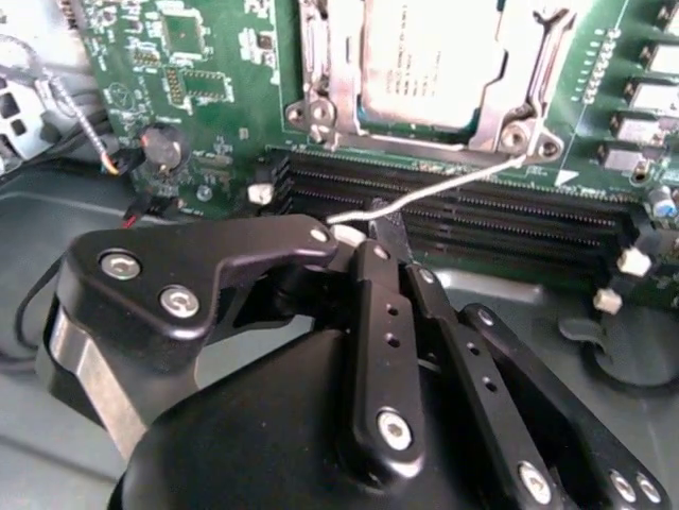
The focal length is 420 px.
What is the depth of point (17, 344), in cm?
15.8
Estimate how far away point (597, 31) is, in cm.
12.1
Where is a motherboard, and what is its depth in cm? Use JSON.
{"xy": [362, 100], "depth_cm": 14.8}
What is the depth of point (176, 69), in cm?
17.0
